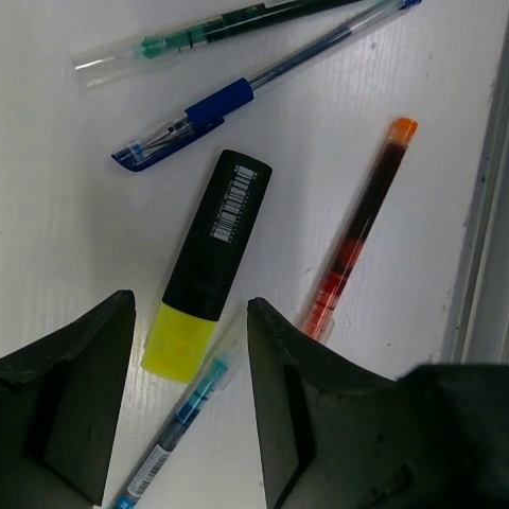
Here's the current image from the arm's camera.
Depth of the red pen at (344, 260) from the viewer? 19.3 cm
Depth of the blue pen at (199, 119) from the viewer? 17.7 cm
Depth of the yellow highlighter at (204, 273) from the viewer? 18.2 cm
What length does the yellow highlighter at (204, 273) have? 10.4 cm
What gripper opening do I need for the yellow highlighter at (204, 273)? 2.6 cm
